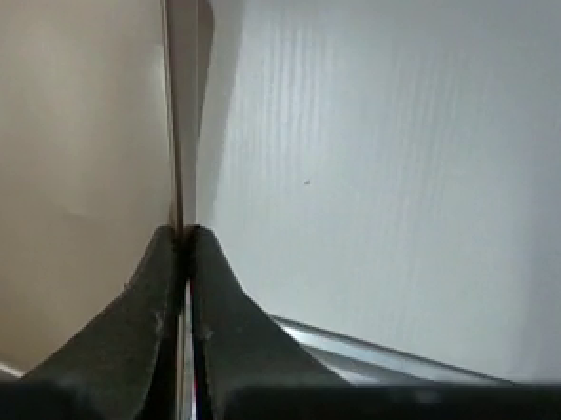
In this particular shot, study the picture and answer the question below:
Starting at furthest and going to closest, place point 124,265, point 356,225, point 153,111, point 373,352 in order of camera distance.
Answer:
point 373,352 > point 356,225 > point 124,265 > point 153,111

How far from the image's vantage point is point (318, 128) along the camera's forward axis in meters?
0.408

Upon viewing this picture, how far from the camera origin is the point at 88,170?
166 millimetres

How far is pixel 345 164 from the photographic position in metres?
0.412

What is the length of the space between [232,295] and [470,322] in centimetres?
34.4

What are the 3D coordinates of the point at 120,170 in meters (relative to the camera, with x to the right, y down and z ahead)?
(-0.035, -0.009, 0.162)

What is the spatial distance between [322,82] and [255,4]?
0.180ft

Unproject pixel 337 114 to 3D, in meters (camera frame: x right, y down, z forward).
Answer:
(0.030, -0.051, 0.402)

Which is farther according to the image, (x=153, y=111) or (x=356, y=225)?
(x=356, y=225)

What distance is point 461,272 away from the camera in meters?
0.417

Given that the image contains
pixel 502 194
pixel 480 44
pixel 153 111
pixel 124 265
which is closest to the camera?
pixel 153 111

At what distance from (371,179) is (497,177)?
6.4cm

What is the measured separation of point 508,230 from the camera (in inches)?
15.67

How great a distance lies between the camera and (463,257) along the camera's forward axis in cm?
41.3

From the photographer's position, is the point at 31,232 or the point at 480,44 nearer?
the point at 31,232

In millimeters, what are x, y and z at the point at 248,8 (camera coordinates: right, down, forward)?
(-17, -108, 392)

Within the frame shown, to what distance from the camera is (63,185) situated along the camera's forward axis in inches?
6.76

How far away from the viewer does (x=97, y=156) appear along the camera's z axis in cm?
16.3

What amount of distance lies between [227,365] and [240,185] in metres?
0.362

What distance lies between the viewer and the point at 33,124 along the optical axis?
0.540 feet

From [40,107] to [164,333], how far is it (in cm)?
8.9

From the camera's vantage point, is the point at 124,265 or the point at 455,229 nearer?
the point at 124,265
